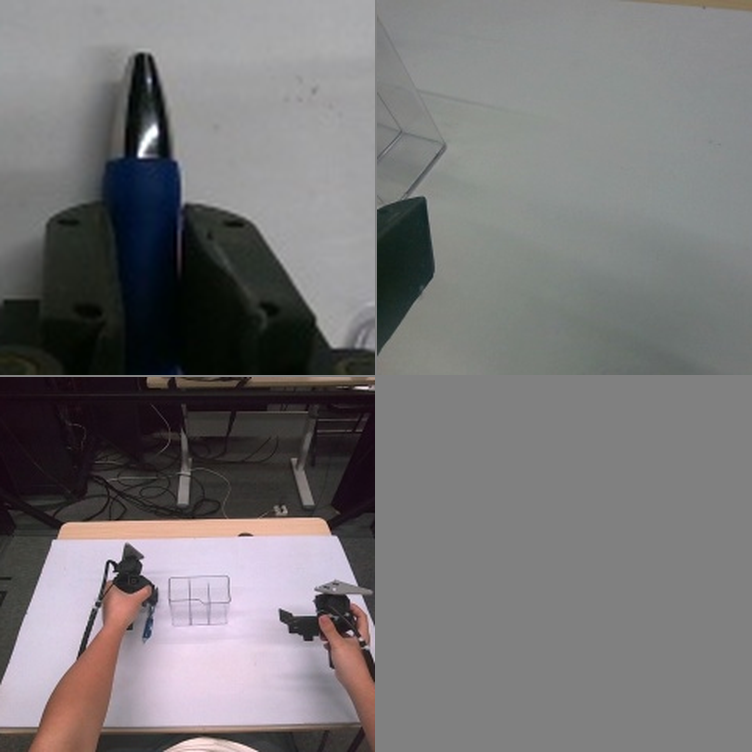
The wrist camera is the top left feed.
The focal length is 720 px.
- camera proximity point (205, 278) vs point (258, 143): point (205, 278)
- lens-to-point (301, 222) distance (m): 0.13
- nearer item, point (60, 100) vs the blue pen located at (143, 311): blue pen located at (143, 311)
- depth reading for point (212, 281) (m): 0.09
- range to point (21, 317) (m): 0.08
